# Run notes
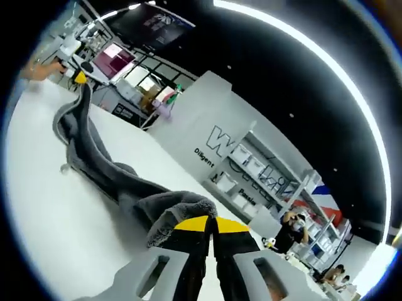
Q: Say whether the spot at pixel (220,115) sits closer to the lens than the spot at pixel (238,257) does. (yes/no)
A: No.
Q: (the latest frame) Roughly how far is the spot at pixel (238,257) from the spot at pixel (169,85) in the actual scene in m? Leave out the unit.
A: 4.37
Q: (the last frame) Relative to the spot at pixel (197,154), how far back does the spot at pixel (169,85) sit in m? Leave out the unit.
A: 0.74
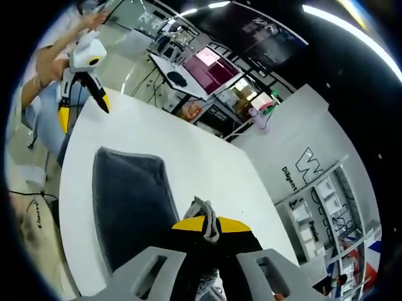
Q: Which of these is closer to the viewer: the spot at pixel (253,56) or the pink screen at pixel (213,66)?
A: spot at pixel (253,56)
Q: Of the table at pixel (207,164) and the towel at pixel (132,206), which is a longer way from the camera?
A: table
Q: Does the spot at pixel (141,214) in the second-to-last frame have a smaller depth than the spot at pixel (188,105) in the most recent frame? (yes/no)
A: Yes.
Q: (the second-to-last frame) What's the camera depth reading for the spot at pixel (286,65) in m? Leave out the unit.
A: 1.38
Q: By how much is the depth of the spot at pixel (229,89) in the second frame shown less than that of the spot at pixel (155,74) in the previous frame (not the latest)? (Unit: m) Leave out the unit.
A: 1.52
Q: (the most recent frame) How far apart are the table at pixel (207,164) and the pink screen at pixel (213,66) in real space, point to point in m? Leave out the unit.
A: 0.54
